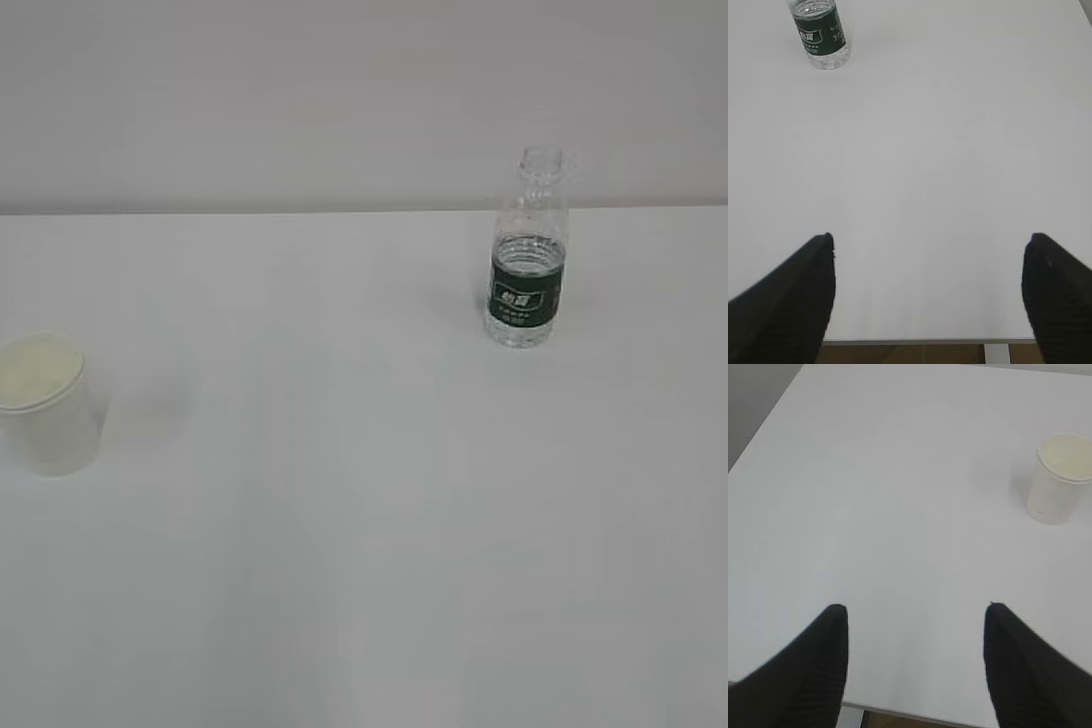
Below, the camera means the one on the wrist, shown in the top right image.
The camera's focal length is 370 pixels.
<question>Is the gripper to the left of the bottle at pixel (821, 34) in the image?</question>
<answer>No</answer>
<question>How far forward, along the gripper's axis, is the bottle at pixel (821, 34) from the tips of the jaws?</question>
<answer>42.9 centimeters</answer>
